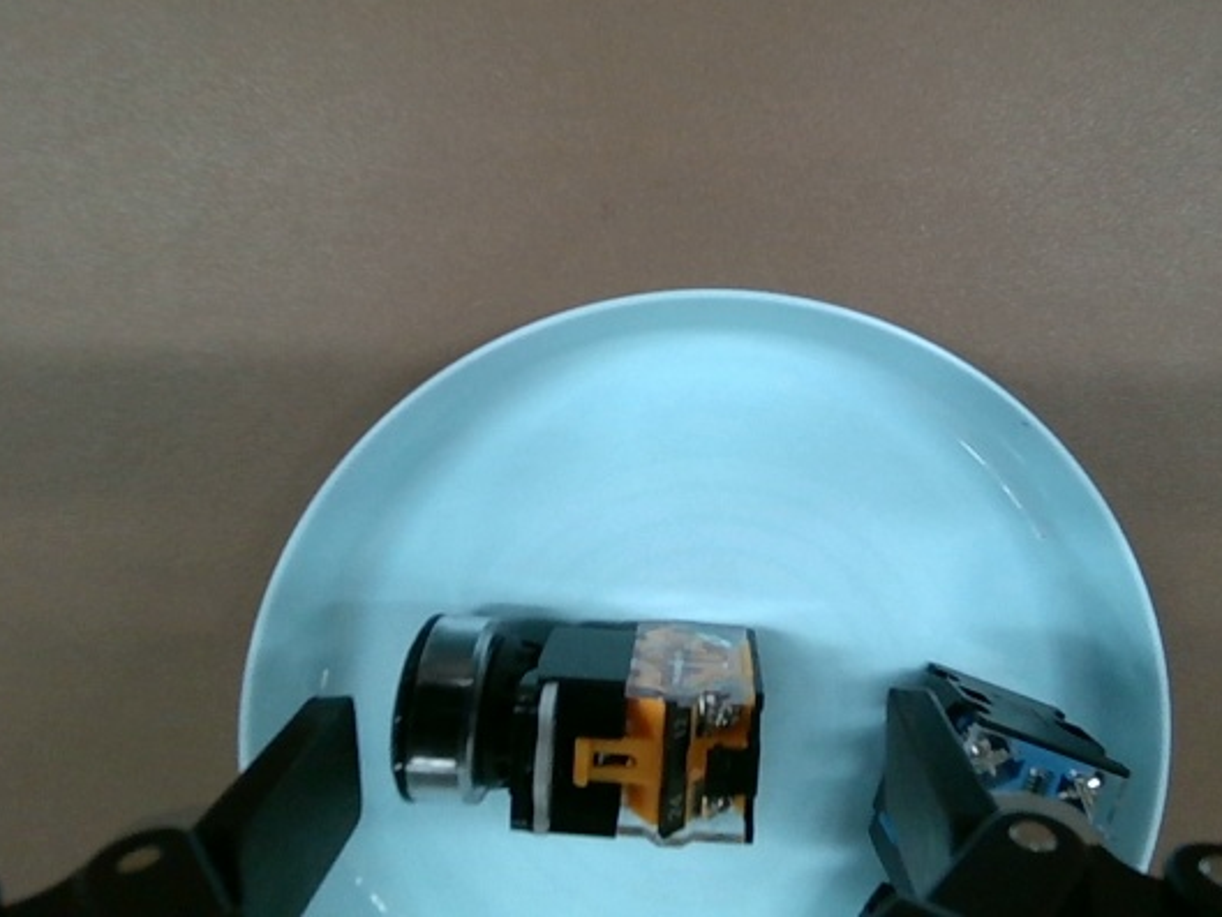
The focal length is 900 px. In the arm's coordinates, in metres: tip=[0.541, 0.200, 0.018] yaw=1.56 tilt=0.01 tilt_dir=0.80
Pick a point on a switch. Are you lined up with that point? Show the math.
Switch: pixel (585, 728)
Going straight down, the gripper lands at: (628, 711)
Offset right in the image ≈ -0.007 m
Offset up in the image ≈ 0.000 m
Image right, in the arm's axes = (cos(yaw), sin(yaw)) = (cos(1.56), sin(1.56)) = (0.011, 1.000)
Image up, in the arm's axes = (-sin(yaw), cos(yaw)) = (-1.000, 0.011)
Move = offset right · image right + offset up · image up = -0.007 · (0.011, 1.000) + 0.000 · (-1.000, 0.011) = (0.000, -0.007) m
New position = tip + move = (0.541, 0.200) + (0.000, -0.007) = (0.541, 0.193) m
Length of the move = √(0.000² + (-0.007)²) = 0.007 m
Lined up (within 0.02 m)? 0.007 < 0.02, so yes
